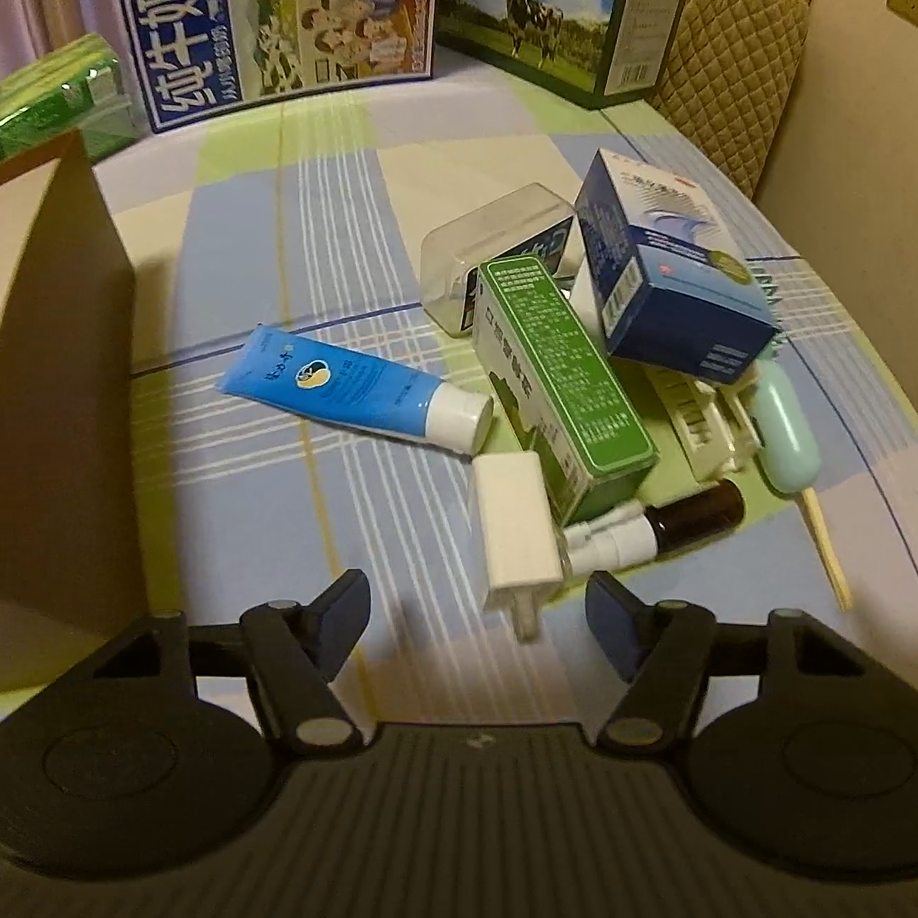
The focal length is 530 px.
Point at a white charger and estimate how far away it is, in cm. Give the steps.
Location: (511, 524)
Edges: (475, 550), (556, 542)
Apparent size = sqrt((556 - 475)^2 + (550 - 542)^2) = 81 px
Physical size: about 2.8 cm
Depth = focal length * physical size / apparent size = 530 * 2.8 / 81 = 18.3 cm
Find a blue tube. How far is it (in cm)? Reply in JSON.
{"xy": [290, 373], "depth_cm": 25.0}
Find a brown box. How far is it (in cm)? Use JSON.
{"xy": [33, 565], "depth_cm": 10.9}
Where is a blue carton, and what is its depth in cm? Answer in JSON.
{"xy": [680, 299], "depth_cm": 17.7}
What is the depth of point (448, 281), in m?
0.244
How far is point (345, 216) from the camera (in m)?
0.316
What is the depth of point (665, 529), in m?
0.207
